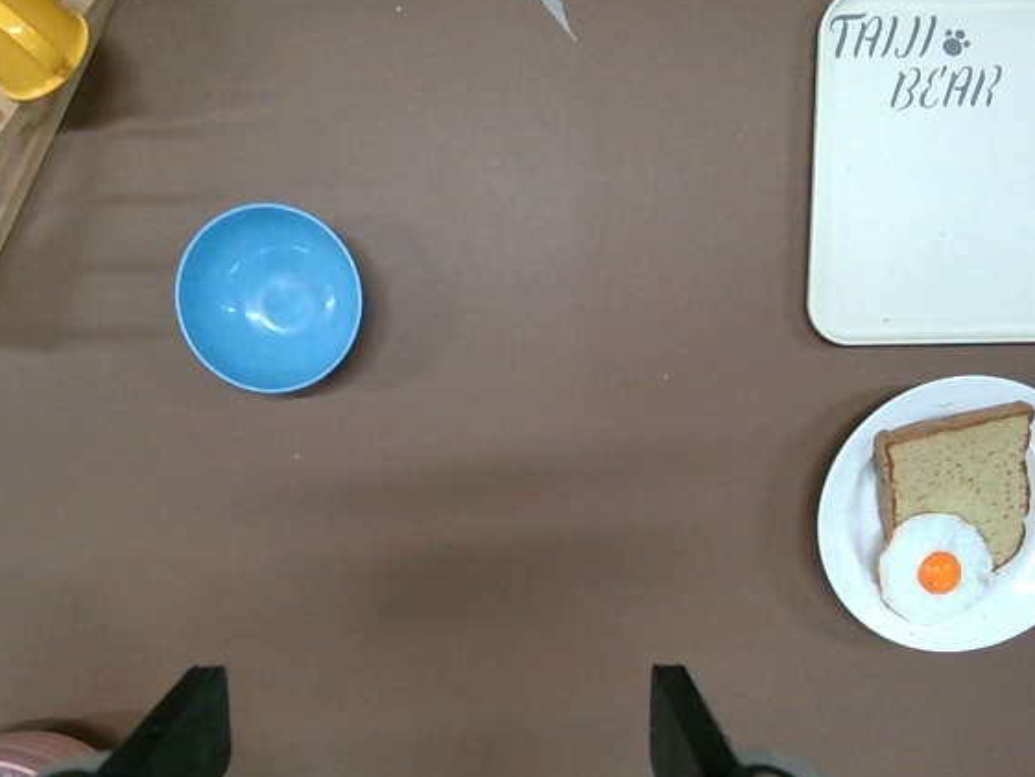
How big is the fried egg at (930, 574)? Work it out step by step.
Actual span ≈ 8.7 cm
Edge pixels: (906, 616), (962, 521)
Span in the image = √((962 − 906)² + (616 − 521)²) = 110 px
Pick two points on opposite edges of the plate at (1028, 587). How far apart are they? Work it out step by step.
Actual span ≈ 21.8 cm
Edge pixels: (944, 381), (944, 650)
Span in the image = 650 − 381 = 269 px
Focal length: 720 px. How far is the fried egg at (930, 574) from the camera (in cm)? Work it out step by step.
Distance from the camera = focal length × actual span / span in the image = 720 × 8.7 / 110 = 56.9 cm
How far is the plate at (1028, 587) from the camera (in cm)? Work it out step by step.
Distance from the camera = focal length × actual span / span in the image = 720 × 21.8 / 269 = 58.3 cm
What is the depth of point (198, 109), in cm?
54.4
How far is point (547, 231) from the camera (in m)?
0.56
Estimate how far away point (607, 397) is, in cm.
57.0
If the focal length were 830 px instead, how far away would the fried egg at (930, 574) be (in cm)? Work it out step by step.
Distance from the camera = focal length × actual span / span in the image = 830 × 8.7 / 110 = 65.6 cm
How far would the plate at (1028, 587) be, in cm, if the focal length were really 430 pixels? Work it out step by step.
Distance from the camera = focal length × actual span / span in the image = 430 × 21.8 / 269 = 34.8 cm
